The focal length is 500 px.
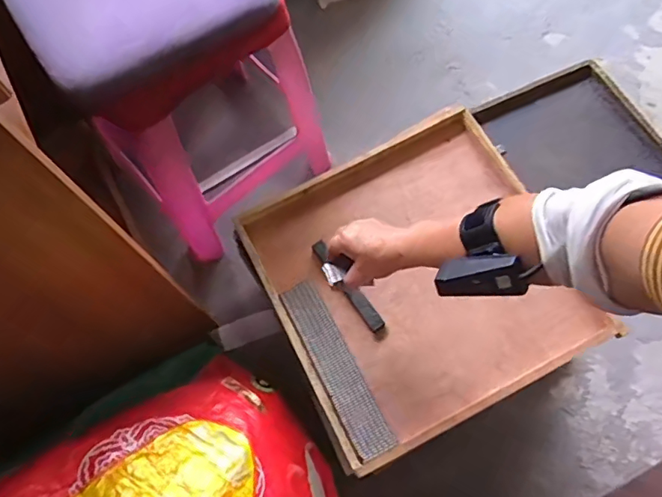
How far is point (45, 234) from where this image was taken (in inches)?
16.77

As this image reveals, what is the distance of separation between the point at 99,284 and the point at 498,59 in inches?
40.18

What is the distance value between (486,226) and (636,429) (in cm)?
65.7

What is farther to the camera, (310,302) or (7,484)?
(310,302)

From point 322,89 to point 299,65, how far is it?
0.285 metres

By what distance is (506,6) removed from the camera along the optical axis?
3.858 ft

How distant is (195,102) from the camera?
42.57 inches

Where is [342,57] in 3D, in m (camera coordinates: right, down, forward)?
(0.027, -0.442, 1.153)

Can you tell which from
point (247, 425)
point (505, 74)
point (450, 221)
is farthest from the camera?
point (505, 74)

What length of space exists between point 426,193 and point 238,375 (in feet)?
1.283

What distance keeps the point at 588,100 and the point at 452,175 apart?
54.0 centimetres

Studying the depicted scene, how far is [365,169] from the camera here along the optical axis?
0.755m

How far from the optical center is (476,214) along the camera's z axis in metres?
0.450

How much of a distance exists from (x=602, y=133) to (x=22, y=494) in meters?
1.153

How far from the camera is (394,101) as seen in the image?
3.812 ft

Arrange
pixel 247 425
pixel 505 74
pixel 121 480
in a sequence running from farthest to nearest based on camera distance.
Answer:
pixel 505 74
pixel 247 425
pixel 121 480

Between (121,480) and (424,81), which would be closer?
(121,480)

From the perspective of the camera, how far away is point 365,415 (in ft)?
2.114

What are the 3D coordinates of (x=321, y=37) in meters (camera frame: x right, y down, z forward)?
(-0.022, -0.494, 1.171)

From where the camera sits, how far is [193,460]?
0.594 metres

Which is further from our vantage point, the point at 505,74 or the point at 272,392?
the point at 505,74

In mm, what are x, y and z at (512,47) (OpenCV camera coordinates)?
(423, -469, 1164)

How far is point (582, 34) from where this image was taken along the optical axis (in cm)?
116.0
